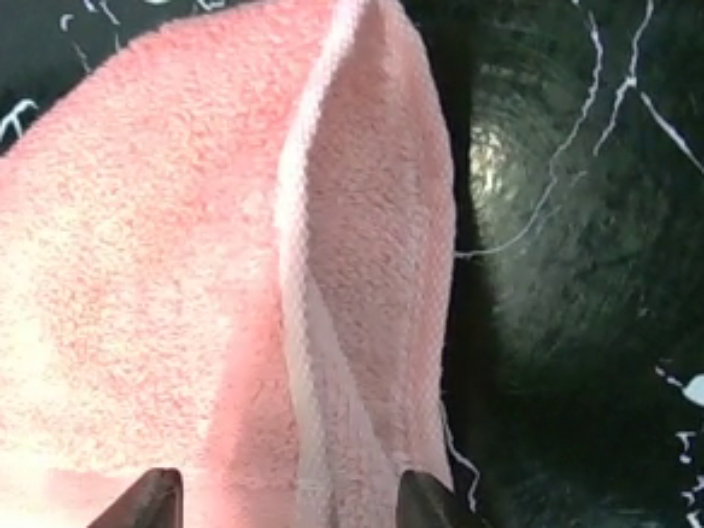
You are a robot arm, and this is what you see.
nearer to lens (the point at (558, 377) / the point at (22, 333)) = The point at (558, 377).
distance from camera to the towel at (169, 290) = 17.9 centimeters.
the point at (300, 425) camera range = 14.7 centimeters.
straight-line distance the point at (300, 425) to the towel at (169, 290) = 4.6 centimeters.
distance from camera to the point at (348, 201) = 15.7 centimeters.
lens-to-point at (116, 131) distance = 17.9 centimeters.
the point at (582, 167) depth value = 16.3 centimeters.
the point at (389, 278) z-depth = 15.9 centimeters.
